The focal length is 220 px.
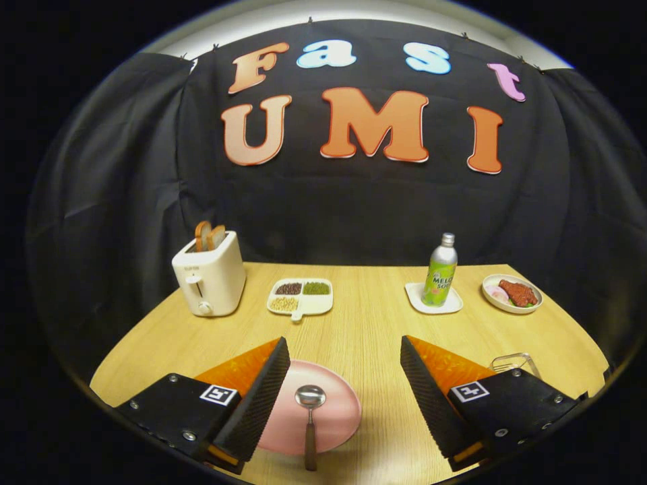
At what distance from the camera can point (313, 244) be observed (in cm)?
81.2

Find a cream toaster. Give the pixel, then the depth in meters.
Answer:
[209, 275], 0.395 meters

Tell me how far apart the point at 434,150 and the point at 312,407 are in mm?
829

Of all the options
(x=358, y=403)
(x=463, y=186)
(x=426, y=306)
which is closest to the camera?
(x=358, y=403)

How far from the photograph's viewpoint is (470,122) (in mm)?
539

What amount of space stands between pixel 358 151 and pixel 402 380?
2.346 feet

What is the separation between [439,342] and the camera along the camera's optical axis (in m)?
0.34

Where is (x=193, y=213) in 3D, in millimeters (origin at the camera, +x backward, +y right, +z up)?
(-846, -573, 152)

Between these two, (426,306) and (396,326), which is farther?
(426,306)

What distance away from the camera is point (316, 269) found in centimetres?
68.7

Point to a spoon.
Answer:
[310,417]

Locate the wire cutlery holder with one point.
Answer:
(514, 364)

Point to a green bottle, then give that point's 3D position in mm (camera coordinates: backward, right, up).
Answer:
(441, 272), at (-410, 244, -70)

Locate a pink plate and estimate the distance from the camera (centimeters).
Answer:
[339, 411], 21.3 centimeters

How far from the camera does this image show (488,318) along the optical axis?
0.37 m

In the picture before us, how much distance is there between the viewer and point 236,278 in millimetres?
505

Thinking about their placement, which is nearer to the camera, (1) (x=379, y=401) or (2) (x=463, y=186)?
(1) (x=379, y=401)

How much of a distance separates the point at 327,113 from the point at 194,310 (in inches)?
30.02

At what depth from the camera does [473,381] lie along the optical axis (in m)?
0.06

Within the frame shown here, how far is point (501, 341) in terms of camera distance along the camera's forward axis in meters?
0.29

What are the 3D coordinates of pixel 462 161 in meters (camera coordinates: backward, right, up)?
(-0.604, 0.470, 0.332)

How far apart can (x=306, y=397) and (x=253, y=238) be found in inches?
28.40
